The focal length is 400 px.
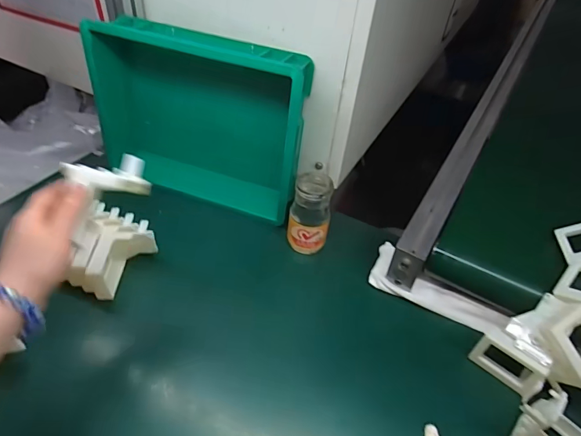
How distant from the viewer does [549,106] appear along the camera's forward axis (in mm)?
838

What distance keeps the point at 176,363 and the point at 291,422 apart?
0.17 metres

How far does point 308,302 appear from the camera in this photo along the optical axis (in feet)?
1.93

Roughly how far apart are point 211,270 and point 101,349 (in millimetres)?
171

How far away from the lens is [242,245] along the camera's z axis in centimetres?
59.9

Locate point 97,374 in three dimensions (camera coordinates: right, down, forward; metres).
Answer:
(-0.232, 0.188, 0.479)

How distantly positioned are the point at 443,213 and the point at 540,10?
803mm

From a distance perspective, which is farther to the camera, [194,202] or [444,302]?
[194,202]

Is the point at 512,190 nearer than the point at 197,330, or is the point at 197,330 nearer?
the point at 197,330

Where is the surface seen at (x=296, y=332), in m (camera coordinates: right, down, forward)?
(0.008, 0.165, 0.574)

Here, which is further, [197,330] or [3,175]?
[3,175]

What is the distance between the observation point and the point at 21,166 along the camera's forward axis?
82.8cm

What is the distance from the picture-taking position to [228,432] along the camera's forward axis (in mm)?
505

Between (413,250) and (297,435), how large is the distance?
28.3 centimetres

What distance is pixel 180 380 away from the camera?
0.52 m

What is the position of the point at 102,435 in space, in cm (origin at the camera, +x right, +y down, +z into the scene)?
(-21.1, 24.5, 44.7)

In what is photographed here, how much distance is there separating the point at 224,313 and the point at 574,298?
436 mm

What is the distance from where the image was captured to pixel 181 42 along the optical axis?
57.9 centimetres

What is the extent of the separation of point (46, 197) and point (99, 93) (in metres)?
0.32

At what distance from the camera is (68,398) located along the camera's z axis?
1.484ft

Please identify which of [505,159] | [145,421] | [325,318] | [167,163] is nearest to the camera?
[145,421]

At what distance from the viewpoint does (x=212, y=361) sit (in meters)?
0.54

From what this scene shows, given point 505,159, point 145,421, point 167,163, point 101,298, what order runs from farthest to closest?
point 505,159, point 167,163, point 101,298, point 145,421
